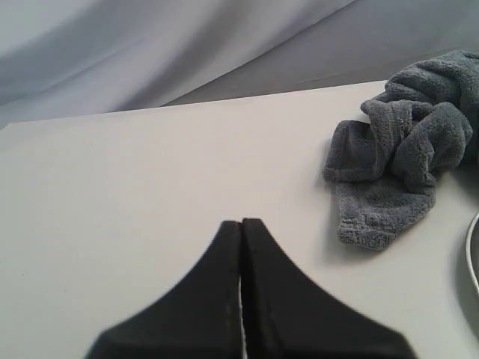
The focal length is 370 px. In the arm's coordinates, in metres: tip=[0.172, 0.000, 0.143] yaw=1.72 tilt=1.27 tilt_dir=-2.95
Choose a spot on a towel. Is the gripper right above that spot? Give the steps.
Towel: pixel (397, 164)
Going straight down, the gripper lands: below the picture
Error right in the picture: about 0.153 m
Error up in the picture: about 0.247 m
Picture right, in the arm's axes = (cos(yaw), sin(yaw)) = (cos(1.72), sin(1.72)) = (-0.149, 0.989)
Picture up, in the arm's axes = (-sin(yaw), cos(yaw)) = (-0.989, -0.149)
Move = error right * picture right + error up * picture up = 0.153 * (-0.149, 0.989) + 0.247 * (-0.989, -0.149) = (-0.267, 0.115) m
New position = tip + move = (0.172, 0.000) + (-0.267, 0.115) = (-0.095, 0.115) m
Distance to move = sqrt((-0.267)^2 + 0.115^2) = 0.291 m
Lined up (within 0.02 m)? 0.291 >= 0.02, so no
